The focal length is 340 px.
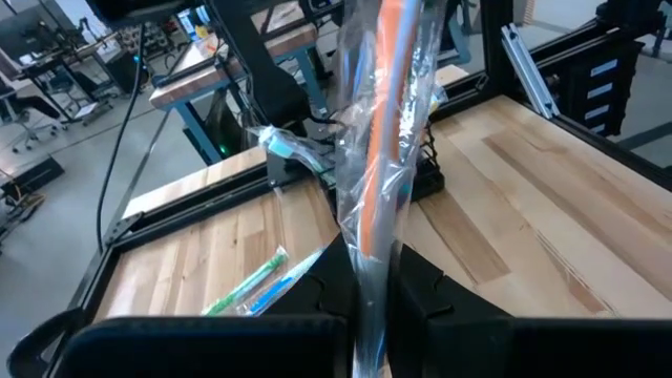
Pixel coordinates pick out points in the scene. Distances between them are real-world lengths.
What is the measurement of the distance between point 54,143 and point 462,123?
5.163 m

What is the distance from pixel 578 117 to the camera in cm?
60.8

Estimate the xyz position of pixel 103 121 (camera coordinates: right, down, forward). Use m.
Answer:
(-3.034, -0.920, 4.357)

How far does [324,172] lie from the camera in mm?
394

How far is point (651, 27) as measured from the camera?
0.556 metres

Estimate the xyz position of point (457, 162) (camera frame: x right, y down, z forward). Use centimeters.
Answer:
(16.9, -4.3, 48.2)

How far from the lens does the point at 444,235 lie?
39.7 cm

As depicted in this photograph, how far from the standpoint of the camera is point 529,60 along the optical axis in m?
0.492

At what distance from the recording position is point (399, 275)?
0.076 metres

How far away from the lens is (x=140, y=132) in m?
3.933

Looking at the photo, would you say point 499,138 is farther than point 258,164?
No

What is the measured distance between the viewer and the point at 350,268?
3.08 inches

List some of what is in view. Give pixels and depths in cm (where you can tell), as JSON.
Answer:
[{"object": "clear plastic wrapper", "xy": [380, 158]}, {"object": "green wrapped toothbrush", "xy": [252, 286], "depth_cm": 43.1}]

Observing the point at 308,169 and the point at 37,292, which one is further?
the point at 37,292

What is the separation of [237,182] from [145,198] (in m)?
0.245

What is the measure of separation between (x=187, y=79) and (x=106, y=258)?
1.049 meters

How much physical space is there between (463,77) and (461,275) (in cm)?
40.2

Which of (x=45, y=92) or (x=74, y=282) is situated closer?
(x=74, y=282)
